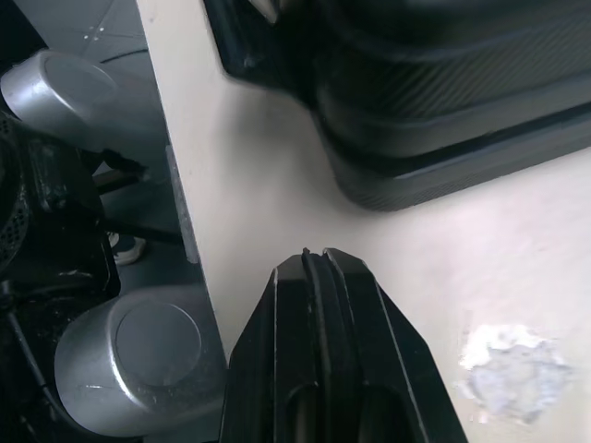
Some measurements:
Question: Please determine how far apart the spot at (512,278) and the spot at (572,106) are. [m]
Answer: 0.054 metres

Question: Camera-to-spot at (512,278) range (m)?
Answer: 0.108 metres

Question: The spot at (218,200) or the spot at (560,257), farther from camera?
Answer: the spot at (218,200)

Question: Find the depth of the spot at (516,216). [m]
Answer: 0.111 metres

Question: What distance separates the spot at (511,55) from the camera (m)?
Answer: 0.073 metres

